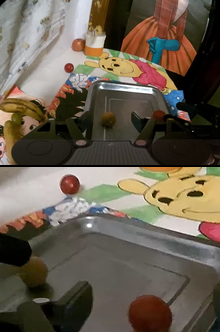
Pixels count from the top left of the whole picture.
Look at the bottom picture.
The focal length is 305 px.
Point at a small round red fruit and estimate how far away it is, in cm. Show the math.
Pixel: (150, 316)
Opposite edges: (130, 323), (171, 310)
Apparent span = sqrt((171 - 130)^2 + (323 - 310)^2) = 43 px
True span: about 2.9 cm
Depth = focal length * true span / apparent span = 305 * 2.9 / 43 = 20.6 cm
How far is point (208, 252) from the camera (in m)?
0.276
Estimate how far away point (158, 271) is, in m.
0.270
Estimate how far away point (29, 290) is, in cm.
25.0
